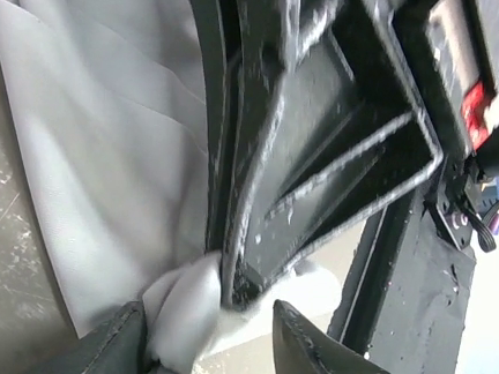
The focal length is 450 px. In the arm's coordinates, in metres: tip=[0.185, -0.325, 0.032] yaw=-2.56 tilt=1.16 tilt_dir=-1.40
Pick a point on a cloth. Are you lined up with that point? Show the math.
Cloth: pixel (98, 52)
Where the gripper would land, going straight down: (206, 312)
Error right in the picture ~ -0.033 m
Error up in the picture ~ 0.086 m
Picture right, in the arm's axes = (cos(yaw), sin(yaw)) = (cos(-2.56), sin(-2.56)) = (-0.836, -0.549)
Picture up, in the arm's axes = (-sin(yaw), cos(yaw)) = (0.549, -0.836)
Move = error right * picture right + error up * picture up = -0.033 * (-0.836, -0.549) + 0.086 * (0.549, -0.836) = (0.075, -0.054) m
Target = tip + move = (0.185, -0.325) + (0.075, -0.054) = (0.260, -0.379) m
Length of the move = sqrt(0.075**2 + (-0.054)**2) = 0.092 m
Lined up (within 0.02 m)? 0.092 >= 0.02, so no
